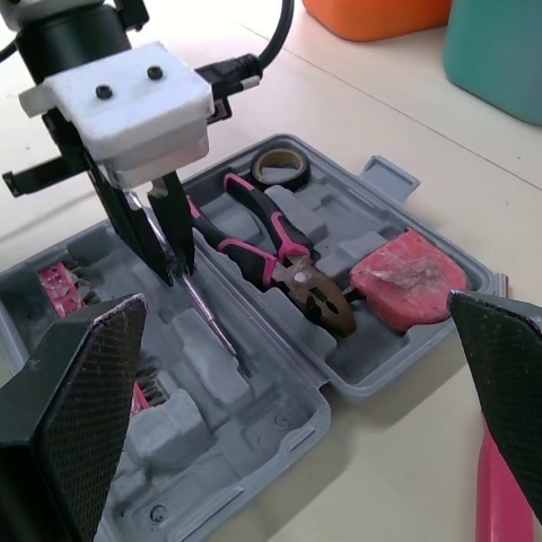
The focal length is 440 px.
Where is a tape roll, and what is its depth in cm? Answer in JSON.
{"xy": [285, 168], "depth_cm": 33.7}
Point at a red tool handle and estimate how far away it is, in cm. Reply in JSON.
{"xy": [289, 242], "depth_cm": 27.5}
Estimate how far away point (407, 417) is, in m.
0.217
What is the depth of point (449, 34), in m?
0.407
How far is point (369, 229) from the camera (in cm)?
29.6
